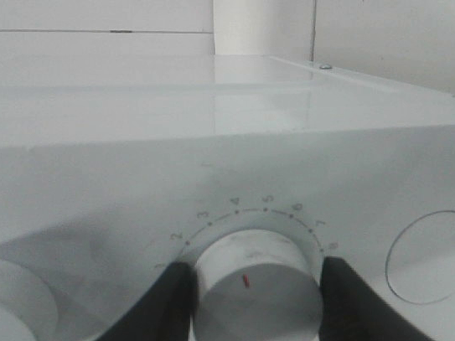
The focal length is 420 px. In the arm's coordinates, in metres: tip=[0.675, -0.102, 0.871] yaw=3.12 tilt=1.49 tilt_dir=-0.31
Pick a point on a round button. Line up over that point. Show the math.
Round button: at (434, 255)
Spot straight below the gripper: (250, 294)
Offset right in the image ≈ -0.012 m, after correcting for the viewing angle (in raw pixels, the point is right of the landing spot)
Offset up in the image ≈ 0.007 m
Image right, in the arm's axes = (cos(yaw), sin(yaw)) = (cos(3.12), sin(3.12)) = (-1.000, 0.022)
Image up, in the arm's axes = (-sin(yaw), cos(yaw)) = (-0.022, -1.000)
Move = offset right · image right + offset up · image up = -0.012 · (-1.000, 0.022) + 0.007 · (-0.022, -1.000) = (0.012, -0.007) m
New position = tip + move = (0.675, -0.102) + (0.012, -0.007) = (0.687, -0.109) m
Length of the move = √(0.012² + (-0.007)²) = 0.014 m
Lined up before the move (within 0.02 m)? 0.014 < 0.02, so yes
